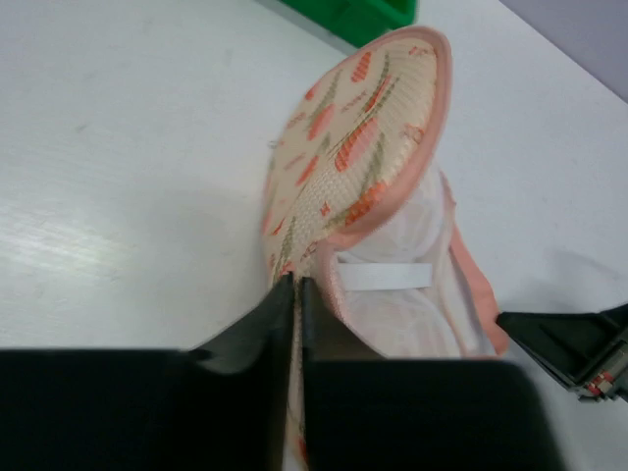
the spot at (154,333) depth value	10.0 inches.
the spot at (498,37) depth value	21.9 inches.
the spot at (111,314) depth value	9.6 inches.
